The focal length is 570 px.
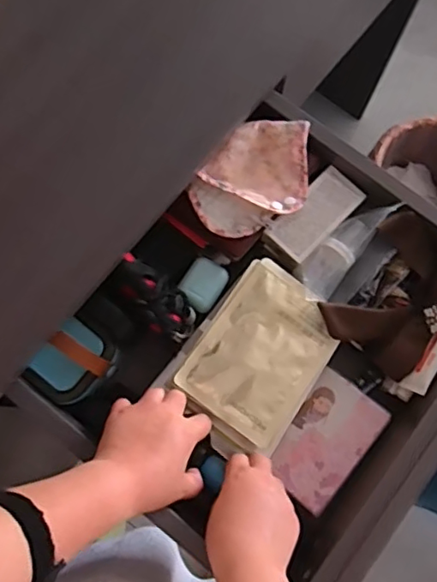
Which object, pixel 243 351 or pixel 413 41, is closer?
pixel 243 351

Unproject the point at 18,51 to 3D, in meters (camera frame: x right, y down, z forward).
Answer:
(-0.213, -0.256, 0.607)

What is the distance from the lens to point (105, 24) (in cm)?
61.0

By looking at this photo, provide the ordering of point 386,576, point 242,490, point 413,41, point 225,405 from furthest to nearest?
point 413,41, point 386,576, point 225,405, point 242,490

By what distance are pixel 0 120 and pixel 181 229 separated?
217mm

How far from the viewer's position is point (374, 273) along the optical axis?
616mm

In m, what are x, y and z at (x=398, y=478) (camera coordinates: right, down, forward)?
(0.171, 0.177, 0.548)

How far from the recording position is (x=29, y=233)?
1.847 ft

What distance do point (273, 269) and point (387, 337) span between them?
0.453 ft

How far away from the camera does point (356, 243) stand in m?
0.616

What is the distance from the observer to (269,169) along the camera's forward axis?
0.627 metres

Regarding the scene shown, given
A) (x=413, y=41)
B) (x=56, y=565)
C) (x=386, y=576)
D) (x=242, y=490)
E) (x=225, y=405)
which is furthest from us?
(x=413, y=41)

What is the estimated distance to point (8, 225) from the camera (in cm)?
56.4

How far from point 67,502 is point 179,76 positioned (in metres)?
0.435

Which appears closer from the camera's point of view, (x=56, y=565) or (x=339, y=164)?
(x=56, y=565)

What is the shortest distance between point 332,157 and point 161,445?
357 millimetres

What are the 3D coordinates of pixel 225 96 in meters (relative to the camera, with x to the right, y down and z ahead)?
(0.008, -0.212, 0.618)

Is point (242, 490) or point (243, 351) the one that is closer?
point (242, 490)

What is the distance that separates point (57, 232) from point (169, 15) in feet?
0.889

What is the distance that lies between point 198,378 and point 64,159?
0.262 meters

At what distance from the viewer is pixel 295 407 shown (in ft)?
1.948

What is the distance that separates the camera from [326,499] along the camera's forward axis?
0.600m

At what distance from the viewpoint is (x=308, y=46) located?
0.642 meters
